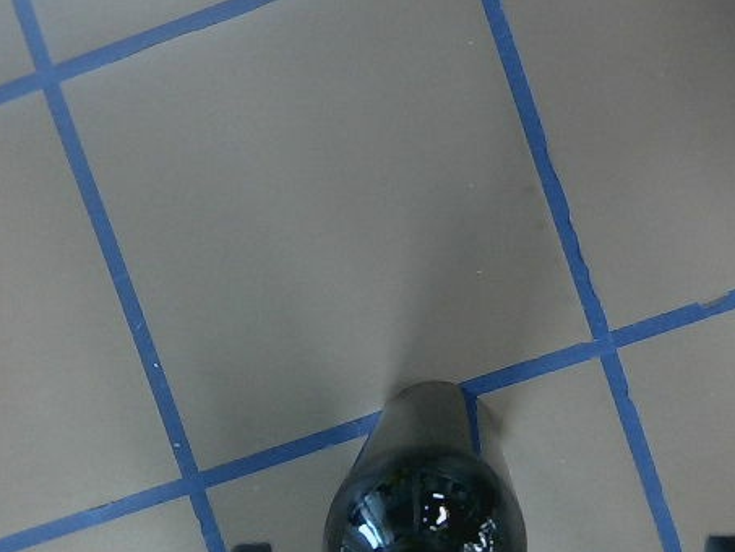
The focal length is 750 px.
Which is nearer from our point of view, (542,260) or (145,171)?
(542,260)

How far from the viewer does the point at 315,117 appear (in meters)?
0.415

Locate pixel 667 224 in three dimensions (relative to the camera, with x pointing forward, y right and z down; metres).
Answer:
(0.392, 0.161, -0.028)

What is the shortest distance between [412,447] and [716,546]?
0.141m

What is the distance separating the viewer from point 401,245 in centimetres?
41.1

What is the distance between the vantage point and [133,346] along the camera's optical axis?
0.434 metres

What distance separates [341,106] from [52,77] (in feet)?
0.533

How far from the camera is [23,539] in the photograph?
447mm

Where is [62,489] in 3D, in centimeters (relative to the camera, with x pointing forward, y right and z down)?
(44.2, -17.3, 12.1)

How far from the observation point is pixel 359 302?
41.6cm

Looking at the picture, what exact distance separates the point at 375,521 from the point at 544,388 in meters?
0.182

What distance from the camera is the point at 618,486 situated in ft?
1.313

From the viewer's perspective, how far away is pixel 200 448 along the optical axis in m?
0.431

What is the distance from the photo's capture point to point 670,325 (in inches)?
15.48

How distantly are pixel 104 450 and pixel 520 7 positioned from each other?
337mm

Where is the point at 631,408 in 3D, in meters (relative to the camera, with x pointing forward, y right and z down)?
(0.398, 0.144, 0.072)

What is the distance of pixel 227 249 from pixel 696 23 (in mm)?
281

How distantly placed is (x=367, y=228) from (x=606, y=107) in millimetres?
144

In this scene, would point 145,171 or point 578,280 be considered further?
point 145,171

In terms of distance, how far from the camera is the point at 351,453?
1.377 ft

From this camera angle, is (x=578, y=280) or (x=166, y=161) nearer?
(x=578, y=280)
